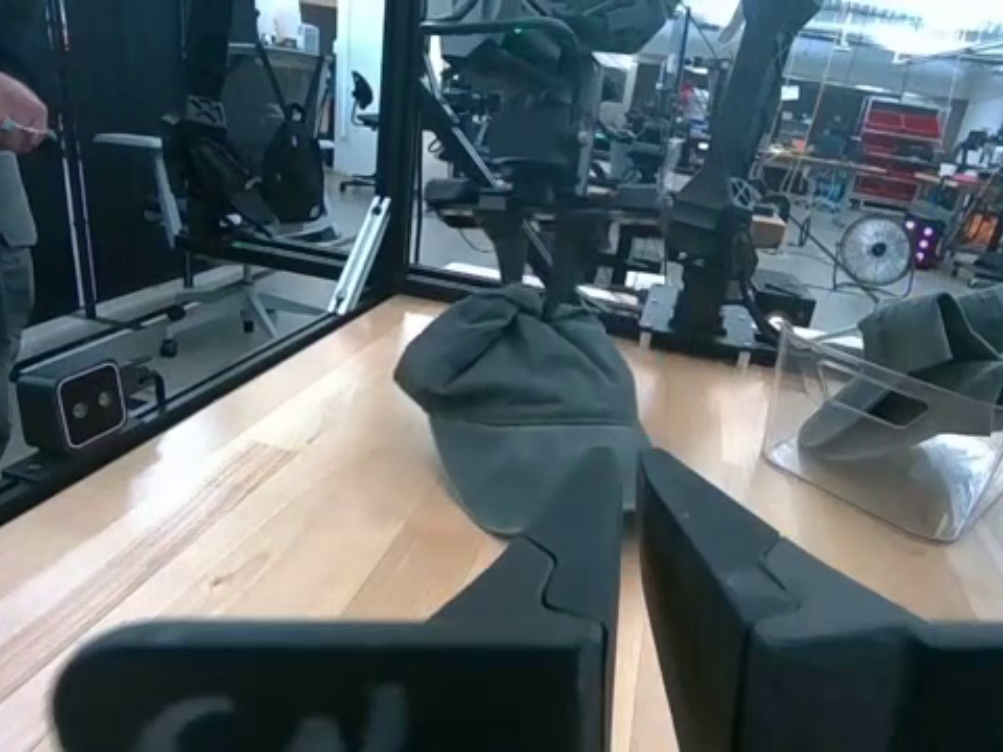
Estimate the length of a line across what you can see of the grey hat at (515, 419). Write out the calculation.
Physical size ≈ 14.9 cm
Endpoints: (440, 458), (625, 364)
Apparent size = √((625 - 440)² + (458 - 364)²) = 208 px
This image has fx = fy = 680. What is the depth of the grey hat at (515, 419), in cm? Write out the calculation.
Distance from the camera = focal length × physical size / apparent size = 680 × 14.9 / 208 = 48.7 cm
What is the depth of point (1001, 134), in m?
3.96
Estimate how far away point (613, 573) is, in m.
0.07
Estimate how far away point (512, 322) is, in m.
0.48
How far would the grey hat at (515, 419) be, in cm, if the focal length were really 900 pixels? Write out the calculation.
Distance from the camera = focal length × physical size / apparent size = 900 × 14.9 / 208 = 64.5 cm
